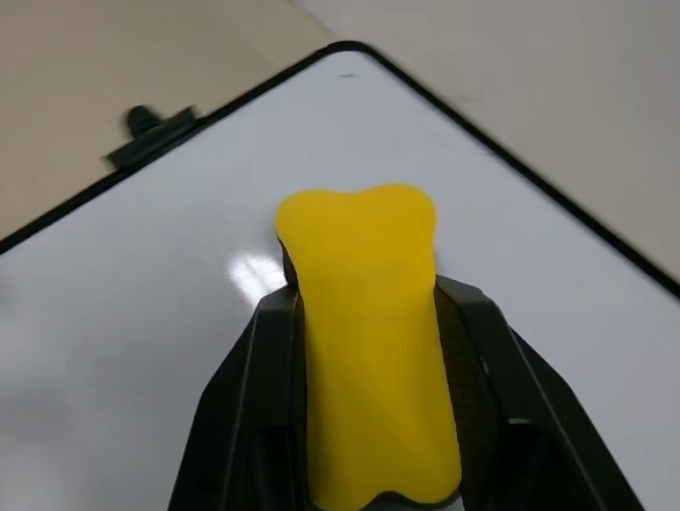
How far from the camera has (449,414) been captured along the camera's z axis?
0.279ft

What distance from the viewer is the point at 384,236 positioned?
0.339 feet

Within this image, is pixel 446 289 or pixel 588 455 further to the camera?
pixel 446 289

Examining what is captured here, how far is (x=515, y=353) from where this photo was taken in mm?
72

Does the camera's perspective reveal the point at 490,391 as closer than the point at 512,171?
Yes

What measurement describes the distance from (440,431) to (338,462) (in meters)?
0.019

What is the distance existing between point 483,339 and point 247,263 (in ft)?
0.203

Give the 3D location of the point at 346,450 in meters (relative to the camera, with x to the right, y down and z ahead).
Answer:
(0.001, 0.035, 0.083)

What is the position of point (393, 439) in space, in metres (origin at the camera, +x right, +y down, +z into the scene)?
(0.010, 0.033, 0.082)

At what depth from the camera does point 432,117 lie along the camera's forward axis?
131mm

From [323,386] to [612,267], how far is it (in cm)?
7.5

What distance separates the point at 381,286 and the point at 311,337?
0.059 feet

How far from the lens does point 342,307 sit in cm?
9.4

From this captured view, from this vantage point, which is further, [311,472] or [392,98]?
[392,98]

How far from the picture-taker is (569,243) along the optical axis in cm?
11.3

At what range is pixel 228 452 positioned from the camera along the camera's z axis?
0.192 ft

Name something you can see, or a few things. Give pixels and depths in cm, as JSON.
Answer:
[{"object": "yellow eraser", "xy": [362, 268], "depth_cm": 9.8}]

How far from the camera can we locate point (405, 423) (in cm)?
8.4
